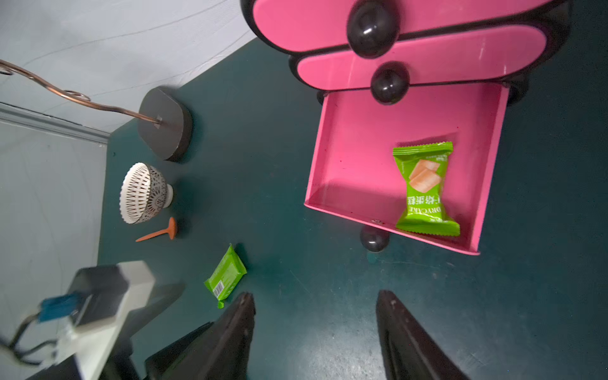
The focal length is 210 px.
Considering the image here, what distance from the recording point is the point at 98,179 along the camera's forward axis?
634 mm

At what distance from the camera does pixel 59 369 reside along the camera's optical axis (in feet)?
0.559

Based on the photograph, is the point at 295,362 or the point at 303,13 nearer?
the point at 303,13

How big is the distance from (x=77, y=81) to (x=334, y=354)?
0.718 m

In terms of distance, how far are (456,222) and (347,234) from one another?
0.384 feet

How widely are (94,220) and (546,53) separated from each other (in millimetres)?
928

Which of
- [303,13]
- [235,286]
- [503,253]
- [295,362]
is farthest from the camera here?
[235,286]

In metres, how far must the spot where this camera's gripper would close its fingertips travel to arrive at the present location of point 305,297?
0.206

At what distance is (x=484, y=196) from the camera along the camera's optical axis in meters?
0.183

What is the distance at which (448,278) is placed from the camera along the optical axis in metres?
0.216

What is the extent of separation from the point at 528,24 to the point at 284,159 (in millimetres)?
275

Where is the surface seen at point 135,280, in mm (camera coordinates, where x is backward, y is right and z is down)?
(-188, -154, 78)

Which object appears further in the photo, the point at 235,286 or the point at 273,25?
the point at 235,286

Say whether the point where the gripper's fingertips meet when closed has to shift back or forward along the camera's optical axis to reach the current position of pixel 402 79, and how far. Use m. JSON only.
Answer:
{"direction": "forward", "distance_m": 0.073}

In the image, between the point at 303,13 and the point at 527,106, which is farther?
the point at 527,106

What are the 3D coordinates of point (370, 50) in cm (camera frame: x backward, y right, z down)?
(-13.0, 3.7, -7.7)

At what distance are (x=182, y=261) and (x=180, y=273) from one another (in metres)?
0.020

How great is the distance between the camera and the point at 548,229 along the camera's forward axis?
188 mm

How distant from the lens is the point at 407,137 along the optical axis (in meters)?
0.245

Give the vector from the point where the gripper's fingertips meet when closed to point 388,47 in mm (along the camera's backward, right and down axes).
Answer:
(-33, 47, -129)

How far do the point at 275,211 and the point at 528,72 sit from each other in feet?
0.970

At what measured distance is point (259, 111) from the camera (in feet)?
1.246

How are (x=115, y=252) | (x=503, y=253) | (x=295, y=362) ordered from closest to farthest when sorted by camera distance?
(x=503, y=253), (x=295, y=362), (x=115, y=252)

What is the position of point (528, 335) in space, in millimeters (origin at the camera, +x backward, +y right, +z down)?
(-183, 189, 121)

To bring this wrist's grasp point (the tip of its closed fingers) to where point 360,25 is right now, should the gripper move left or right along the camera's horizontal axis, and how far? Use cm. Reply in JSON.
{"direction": "right", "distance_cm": 2.9}

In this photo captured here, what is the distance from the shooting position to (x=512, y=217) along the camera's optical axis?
0.658 feet

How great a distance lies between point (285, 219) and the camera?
317mm
